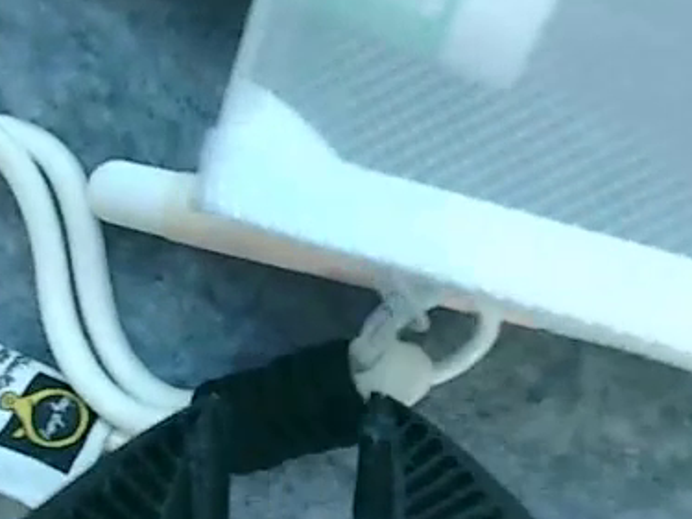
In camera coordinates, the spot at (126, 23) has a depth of 14.4 centimeters.
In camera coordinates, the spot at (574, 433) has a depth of 14.0 centimeters.
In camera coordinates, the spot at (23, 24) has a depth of 14.7 centimeters.
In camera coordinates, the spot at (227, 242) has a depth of 13.9 centimeters.
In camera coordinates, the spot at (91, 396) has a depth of 14.2 centimeters.
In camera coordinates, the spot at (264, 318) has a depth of 14.6 centimeters.
